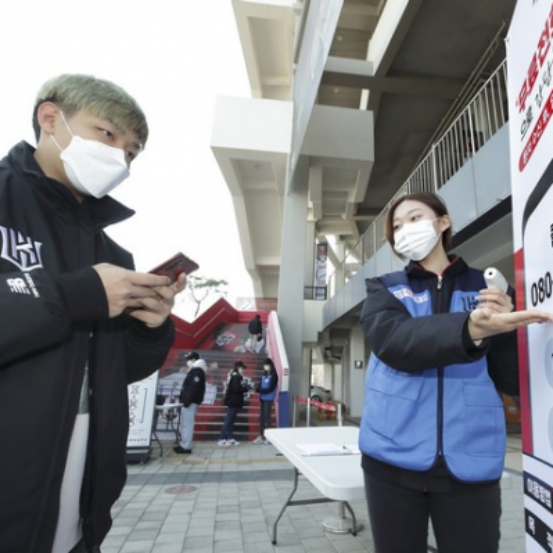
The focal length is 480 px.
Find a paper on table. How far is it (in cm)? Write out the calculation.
Location: (327, 449)
Endpoints: (298, 448), (359, 451)
Size in pixels = sqrt((359 - 298)^2 + (451 - 448)^2) = 61 px
True size ≈ 23.6 cm
Depth = focal length * true size / size in pixels = 480 * 23.6 / 61 = 185.7 cm
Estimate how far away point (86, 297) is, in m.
0.696
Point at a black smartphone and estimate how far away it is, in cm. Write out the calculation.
Location: (176, 266)
Endpoints: (148, 272), (196, 262)
Size in pixels = sqrt((196 - 148)^2 + (272 - 262)^2) = 49 px
True size ≈ 8.9 cm
Depth = focal length * true size / size in pixels = 480 * 8.9 / 49 = 87.2 cm
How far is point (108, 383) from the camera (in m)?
0.833
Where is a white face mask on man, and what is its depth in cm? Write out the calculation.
Location: (92, 164)
Endpoints: (50, 135), (118, 185)
Size in pixels = sqrt((118 - 50)^2 + (185 - 135)^2) = 84 px
True size ≈ 15.2 cm
Depth = focal length * true size / size in pixels = 480 * 15.2 / 84 = 86.9 cm
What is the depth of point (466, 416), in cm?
90.1
